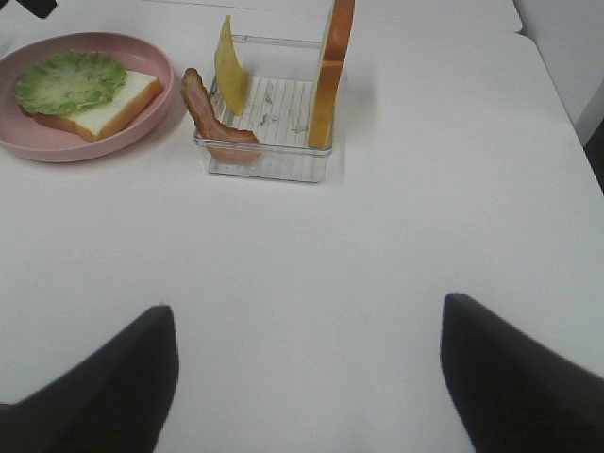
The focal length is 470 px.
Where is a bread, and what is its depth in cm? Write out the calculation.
Position in the image: (97, 123)
Edge pixels: (61, 129), (160, 84)
Span in pixels = sqrt((160 - 61)^2 + (129 - 84)^2) = 109 px
True span: about 11.4 cm
Distance = focal length * true span / span in pixels = 470 * 11.4 / 109 = 49.2 cm
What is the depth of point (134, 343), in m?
0.095
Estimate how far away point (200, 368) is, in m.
0.346
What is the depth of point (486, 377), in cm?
9.7
